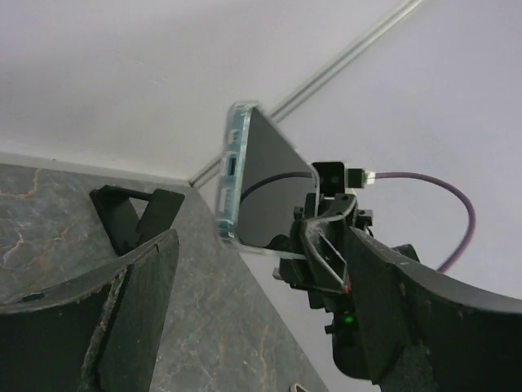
What is the depth value of the phone at pixel 265,179?
Answer: 17.8 cm
Align with the small black wedge holder at pixel 127,230: left or right?
Answer: Left
Determine the axial distance between the fingertips and the small black wedge holder at pixel 127,230.
Answer: 18.0 cm
